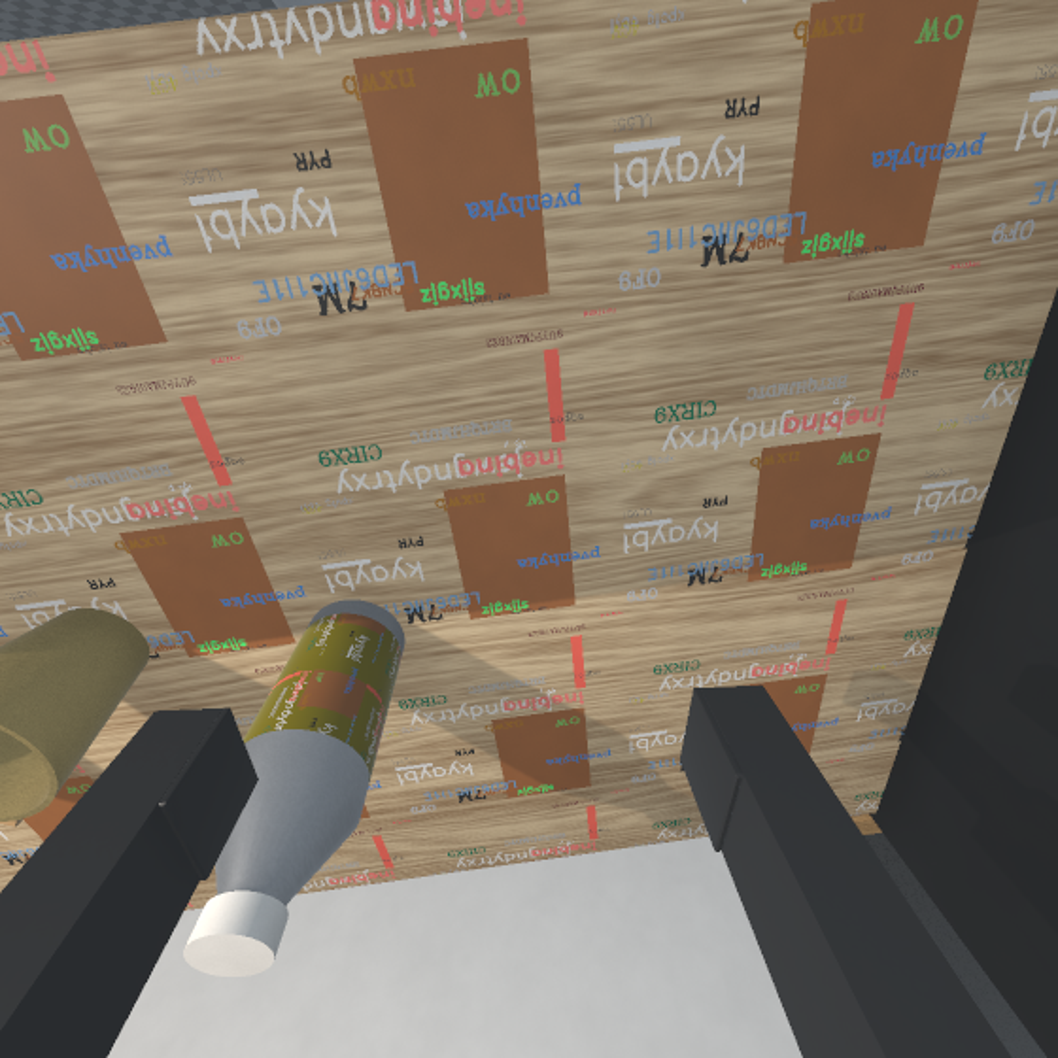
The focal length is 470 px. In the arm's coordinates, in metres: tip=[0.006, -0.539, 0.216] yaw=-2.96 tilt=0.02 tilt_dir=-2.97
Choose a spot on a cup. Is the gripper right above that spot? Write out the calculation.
Cup: pixel (59, 699)
Spot straight below the gripper: (484, 456)
Gap right in the image ≈ -0.224 m
Gap up in the image ≈ -0.102 m
Image right, in the arm's axes = (cos(yaw), sin(yaw)) = (cos(-2.96), sin(-2.96)) = (-0.984, -0.181)
Image up, in the arm's axes = (-sin(yaw), cos(yaw)) = (0.181, -0.984)
Move = gap right × image right + gap up × image up = -0.224 × (-0.984, -0.181) + (-0.102) × (0.181, -0.984) = (0.202, 0.141) m
Target = tip + move = (0.006, -0.539) + (0.202, 0.141) = (0.208, -0.398) m
Distance to move = √(0.202² + 0.141²) = 0.246 m
Lined up (within 0.02 m)? 0.246 ≥ 0.02, so no
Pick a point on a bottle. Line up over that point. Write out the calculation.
Bottle: pixel (301, 783)
Spot straight below the gripper: (484, 456)
Gap right in the image ≈ -0.079 m
Gap up in the image ≈ -0.100 m
Image right, in the arm's axes = (cos(yaw), sin(yaw)) = (cos(-2.96), sin(-2.96)) = (-0.984, -0.181)
Image up, in the arm's axes = (-sin(yaw), cos(yaw)) = (0.181, -0.984)
Move = gap right × image right + gap up × image up = -0.079 × (-0.984, -0.181) + (-0.100) × (0.181, -0.984) = (0.060, 0.113) m
Target = tip + move = (0.006, -0.539) + (0.060, 0.113) = (0.066, -0.426) m
Distance to move = √(0.060² + 0.113²) = 0.128 m
Lined up before the move (within 0.02 m)? 0.128 ≥ 0.02, so no
